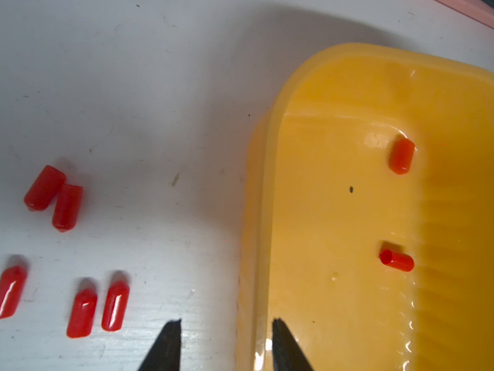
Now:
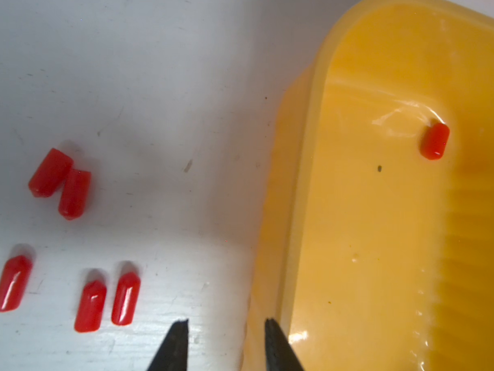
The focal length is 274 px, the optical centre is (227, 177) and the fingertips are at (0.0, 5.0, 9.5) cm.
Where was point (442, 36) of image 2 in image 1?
[399, 74]
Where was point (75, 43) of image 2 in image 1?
[68, 66]
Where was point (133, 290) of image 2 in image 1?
[122, 298]
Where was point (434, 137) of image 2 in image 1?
[401, 153]
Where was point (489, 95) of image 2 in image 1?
[450, 115]
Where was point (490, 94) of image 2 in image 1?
[451, 114]
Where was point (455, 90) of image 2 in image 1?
[418, 112]
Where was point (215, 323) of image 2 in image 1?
[201, 329]
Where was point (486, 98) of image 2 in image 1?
[448, 118]
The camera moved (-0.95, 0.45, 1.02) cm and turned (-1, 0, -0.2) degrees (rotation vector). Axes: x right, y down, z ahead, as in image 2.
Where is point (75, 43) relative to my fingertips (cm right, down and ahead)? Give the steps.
Same point in image 1: (68, 66)
Lens distortion: small, but non-square pixels can throw off triangulation
Depth ≈ 14.6 cm
Right of the camera ≈ -8.1 cm
Down from the camera ≈ -6.7 cm
Offset = (right, down, depth) - fingertips = (-8.1, -6.7, 14.6) - (0.0, 5.0, 9.5) = (-8.1, -11.7, 5.1) cm
Between the fingers? no
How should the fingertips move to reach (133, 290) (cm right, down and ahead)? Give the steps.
Same point in image 1: (122, 298)
Lens distortion: small
Without the rotation = (122, 298) rotated by (1, 0, 0.2) degrees = (122, 292)
Shift in x = 122 - 133 = -11 px
Pixels from centre = 122 - 227 = -105 px
Depth = (focal length * move right - pixels from centre * move ahead) / shift = (274 * (-0.95) - (-105) * 1.02) / (-11) = (-260.3 - (-107.1)) / (-11) = -153.2 / (-11) = 13.9 cm
Right of the camera ≈ -4.8 cm
Down from the camera ≈ 5.4 cm
Offset = (right, down, depth) - fingertips = (-4.8, 5.4, 13.9) - (0.0, 5.0, 9.5) = (-4.8, 0.4, 4.4) cm
Between the fingers? no
